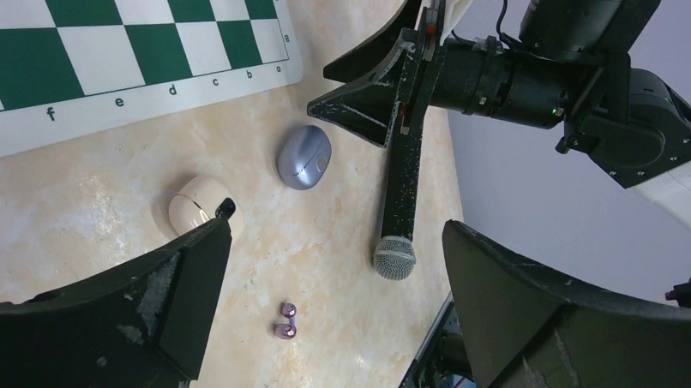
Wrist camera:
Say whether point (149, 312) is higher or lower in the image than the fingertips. Lower
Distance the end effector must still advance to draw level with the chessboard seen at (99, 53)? 11.1 centimetres
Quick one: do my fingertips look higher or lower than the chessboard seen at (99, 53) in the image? Lower
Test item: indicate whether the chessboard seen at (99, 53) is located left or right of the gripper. Left
